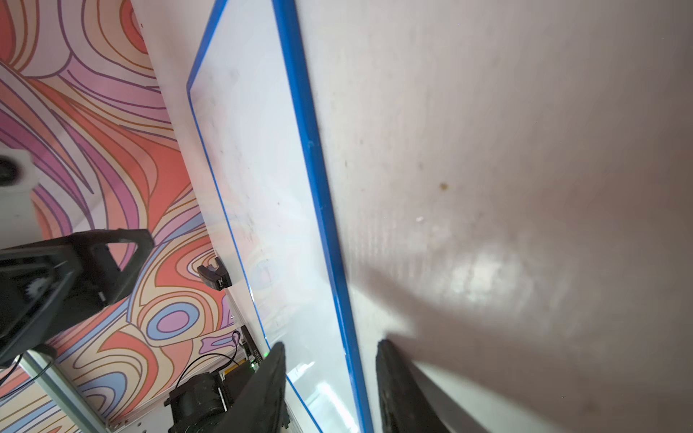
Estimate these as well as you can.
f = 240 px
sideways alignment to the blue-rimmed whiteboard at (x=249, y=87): 0.04 m to the left
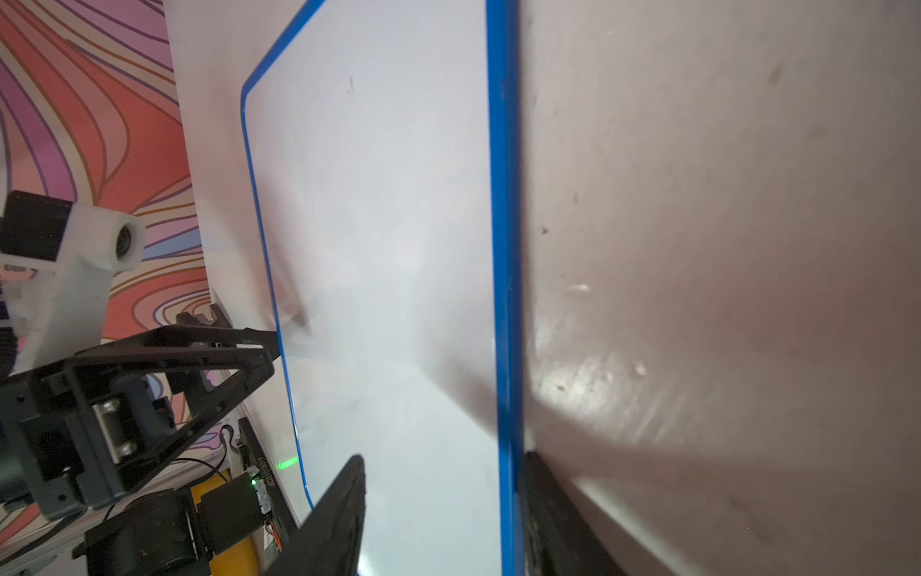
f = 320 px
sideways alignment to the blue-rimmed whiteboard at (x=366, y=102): 0.03 m to the left
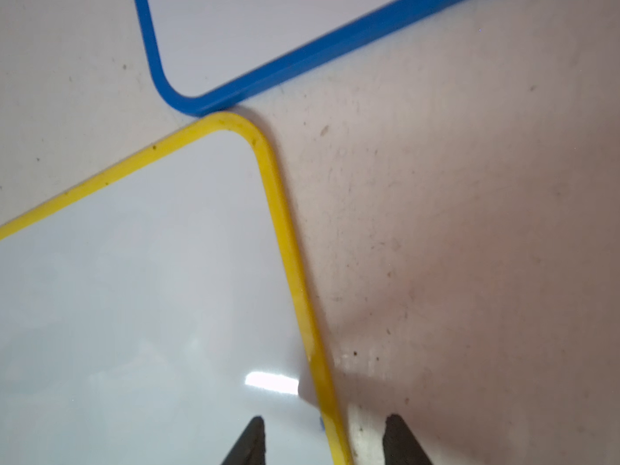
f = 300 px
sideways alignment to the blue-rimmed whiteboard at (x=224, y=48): 0.04 m to the left
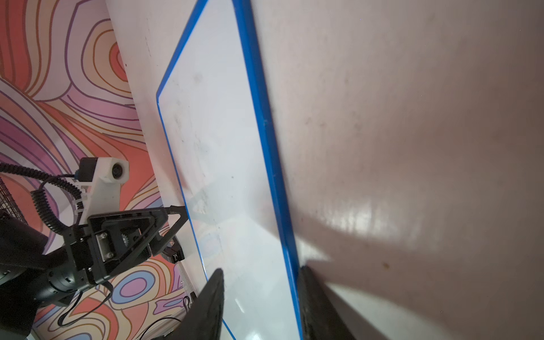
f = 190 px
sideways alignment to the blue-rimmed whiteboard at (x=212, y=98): 0.03 m to the left
